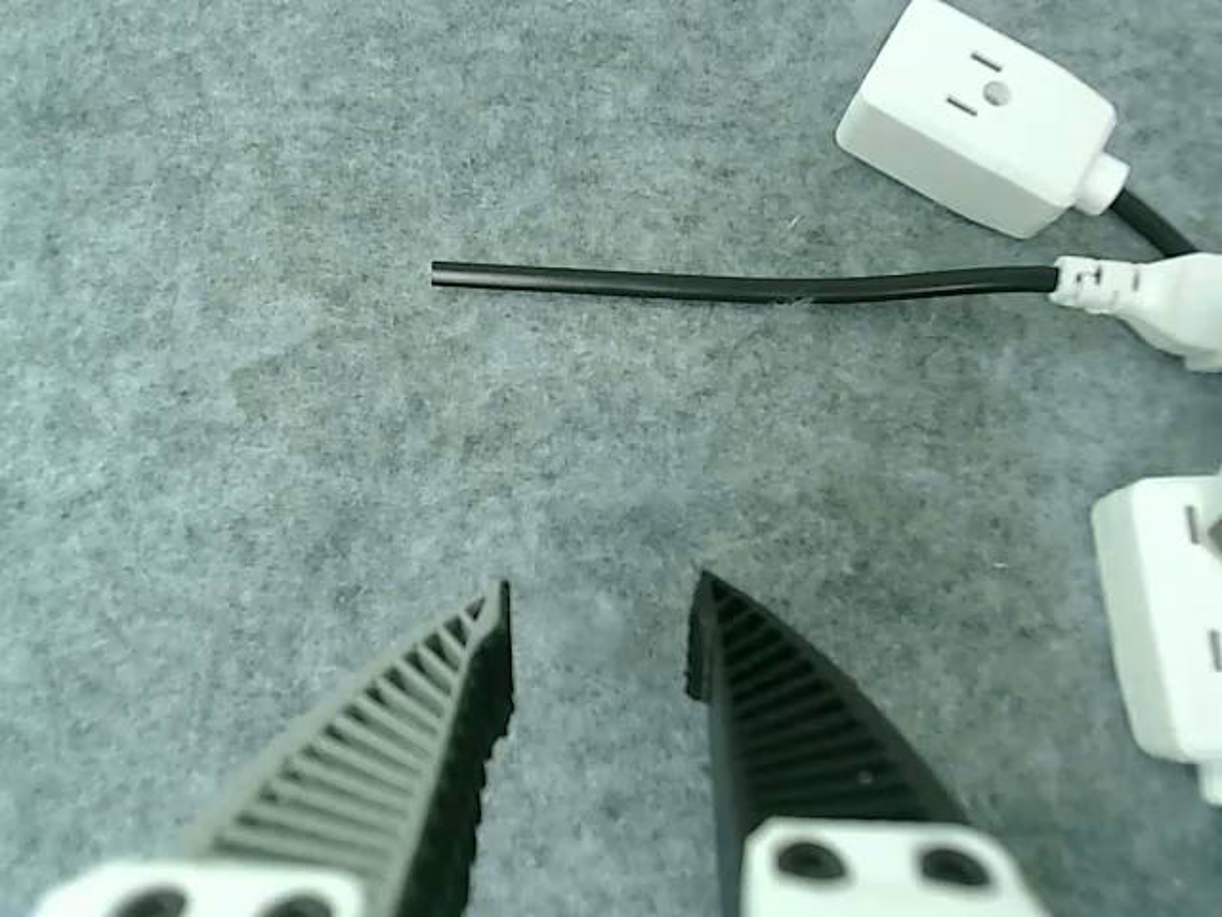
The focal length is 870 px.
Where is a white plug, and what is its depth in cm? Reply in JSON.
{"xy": [961, 113], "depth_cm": 14.1}
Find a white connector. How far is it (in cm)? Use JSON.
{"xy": [1169, 300], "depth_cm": 13.8}
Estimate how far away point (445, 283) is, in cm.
15.1
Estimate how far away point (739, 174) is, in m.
0.154
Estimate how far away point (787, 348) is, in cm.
14.8
